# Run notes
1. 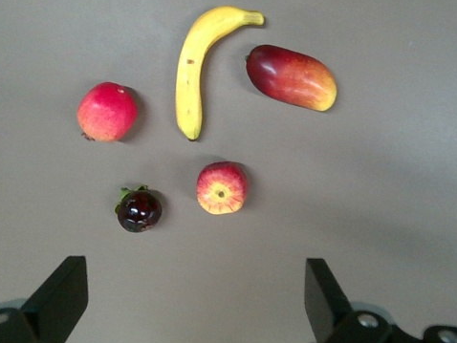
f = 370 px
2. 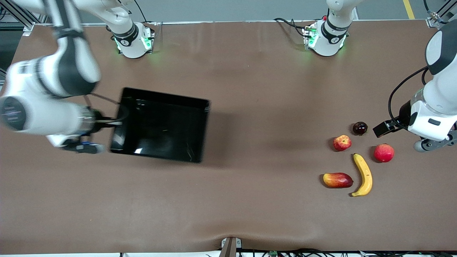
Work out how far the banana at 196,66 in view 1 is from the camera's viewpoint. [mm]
481
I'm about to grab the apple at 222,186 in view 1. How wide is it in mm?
66
